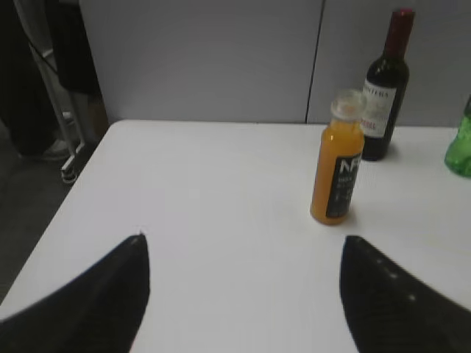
Not the length, the width: how wide is the juice bottle @ column 342, row 140 in cm? A rough figure will do. Say it as you would aloud. Answer: five centimetres
From the camera, how far is the juice bottle @ column 342, row 140 in cm? A rough figure will do. Say it as you would aloud. Answer: forty-five centimetres
Length of the juice bottle @ column 342, row 140 in cm? A rough figure will do. Say it as you would aloud. Answer: nineteen centimetres
